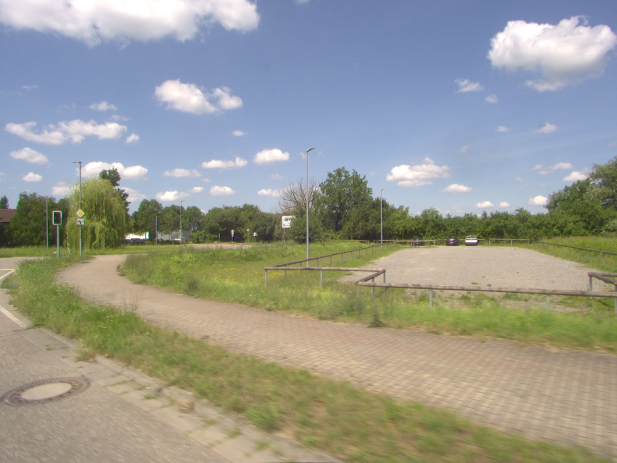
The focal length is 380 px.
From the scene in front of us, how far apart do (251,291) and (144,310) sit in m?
3.02

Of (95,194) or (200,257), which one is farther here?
(95,194)

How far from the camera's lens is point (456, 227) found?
65.9 metres

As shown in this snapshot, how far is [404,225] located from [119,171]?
59218 mm

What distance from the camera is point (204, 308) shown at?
8567 mm

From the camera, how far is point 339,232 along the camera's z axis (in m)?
78.3

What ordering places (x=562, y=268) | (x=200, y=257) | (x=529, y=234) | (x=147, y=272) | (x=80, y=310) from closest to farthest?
(x=80, y=310) → (x=147, y=272) → (x=562, y=268) → (x=200, y=257) → (x=529, y=234)

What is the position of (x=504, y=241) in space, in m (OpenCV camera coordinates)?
(32.49, 1.57, 63.32)

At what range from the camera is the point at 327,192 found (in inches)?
3126

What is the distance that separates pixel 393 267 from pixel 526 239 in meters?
44.7

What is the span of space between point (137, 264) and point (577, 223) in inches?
2587

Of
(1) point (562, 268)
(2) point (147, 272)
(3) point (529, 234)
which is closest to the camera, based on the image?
(2) point (147, 272)

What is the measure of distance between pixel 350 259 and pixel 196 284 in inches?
1003

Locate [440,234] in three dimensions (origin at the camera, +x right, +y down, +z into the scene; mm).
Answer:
(23291, 555, 67541)

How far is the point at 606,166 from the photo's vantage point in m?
64.4

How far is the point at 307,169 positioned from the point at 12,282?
1763cm

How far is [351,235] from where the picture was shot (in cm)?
7202

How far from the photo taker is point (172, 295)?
10.9 metres

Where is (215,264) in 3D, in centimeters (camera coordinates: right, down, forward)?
(-740, 249, 2996)

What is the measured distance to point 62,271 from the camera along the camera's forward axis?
1677 cm

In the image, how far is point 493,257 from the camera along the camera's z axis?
35.1m

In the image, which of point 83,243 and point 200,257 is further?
point 83,243

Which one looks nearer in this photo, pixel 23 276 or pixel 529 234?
pixel 23 276
